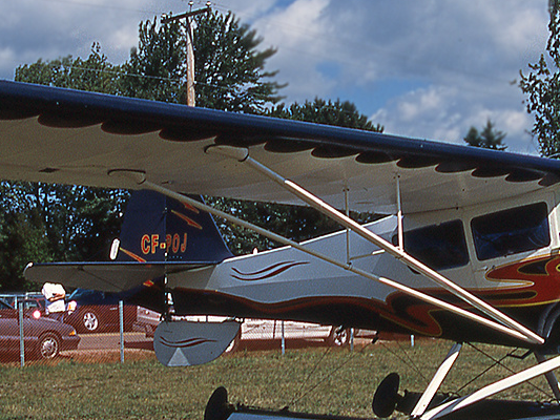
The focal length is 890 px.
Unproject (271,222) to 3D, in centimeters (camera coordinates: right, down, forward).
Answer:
(-34, 54, 3933)

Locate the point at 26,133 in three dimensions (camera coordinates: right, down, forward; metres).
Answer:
(-1.61, -0.48, 5.91)

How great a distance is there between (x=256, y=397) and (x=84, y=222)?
36572 mm

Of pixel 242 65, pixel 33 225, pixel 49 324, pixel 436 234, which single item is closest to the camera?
pixel 436 234

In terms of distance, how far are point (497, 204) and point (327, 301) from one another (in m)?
2.20

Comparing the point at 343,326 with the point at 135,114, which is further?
the point at 343,326

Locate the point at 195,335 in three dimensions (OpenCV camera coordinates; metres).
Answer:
(-0.93, 1.40, 9.93)

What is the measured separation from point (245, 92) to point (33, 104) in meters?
35.2

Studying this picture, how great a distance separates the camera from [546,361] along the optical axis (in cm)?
744

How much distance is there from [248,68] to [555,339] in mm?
33299

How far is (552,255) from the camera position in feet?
24.2

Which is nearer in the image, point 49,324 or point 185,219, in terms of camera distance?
point 185,219

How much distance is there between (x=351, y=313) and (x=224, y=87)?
32045 mm

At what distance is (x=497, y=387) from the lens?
7.25m

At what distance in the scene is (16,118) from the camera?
556cm

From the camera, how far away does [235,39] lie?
40.1 meters

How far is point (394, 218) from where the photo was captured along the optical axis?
8654 millimetres

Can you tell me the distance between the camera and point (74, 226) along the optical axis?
4939cm

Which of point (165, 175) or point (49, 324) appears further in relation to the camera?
point (49, 324)

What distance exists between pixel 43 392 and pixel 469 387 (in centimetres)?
731

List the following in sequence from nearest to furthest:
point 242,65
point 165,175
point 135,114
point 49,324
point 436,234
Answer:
point 135,114 → point 165,175 → point 436,234 → point 49,324 → point 242,65

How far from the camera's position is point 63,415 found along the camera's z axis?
12566mm

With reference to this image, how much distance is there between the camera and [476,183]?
7640 millimetres
